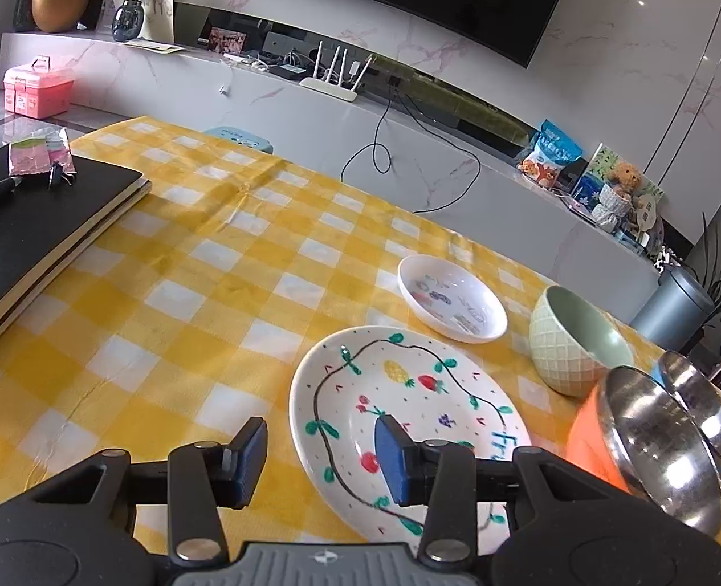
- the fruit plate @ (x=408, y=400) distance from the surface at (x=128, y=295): 18.0 cm
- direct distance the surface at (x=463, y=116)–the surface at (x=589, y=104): 55.7 cm
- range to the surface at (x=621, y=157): 154.9 cm
